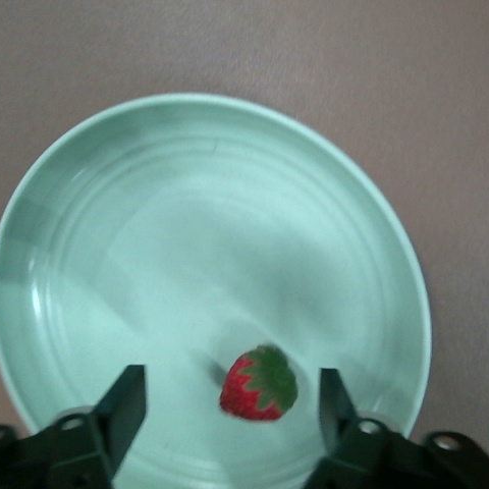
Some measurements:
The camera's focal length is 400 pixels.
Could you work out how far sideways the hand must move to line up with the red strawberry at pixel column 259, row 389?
Best guess: 0.011m right.
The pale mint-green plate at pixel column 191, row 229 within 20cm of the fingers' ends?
Yes.
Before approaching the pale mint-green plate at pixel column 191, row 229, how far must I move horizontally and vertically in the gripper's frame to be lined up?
Move the gripper 0.020m left and 0.069m up.
